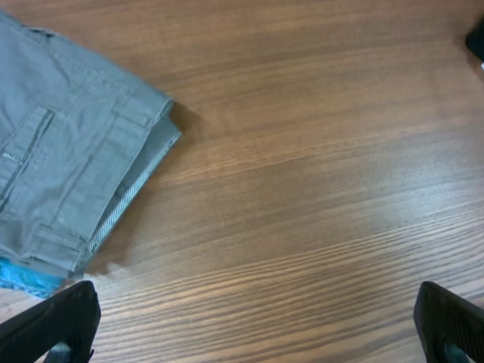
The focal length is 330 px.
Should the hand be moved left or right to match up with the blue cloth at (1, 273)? Left
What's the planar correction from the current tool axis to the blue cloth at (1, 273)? Left 26.5 centimeters and down 15.8 centimeters
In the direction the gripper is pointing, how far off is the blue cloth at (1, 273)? 18.6 centimeters
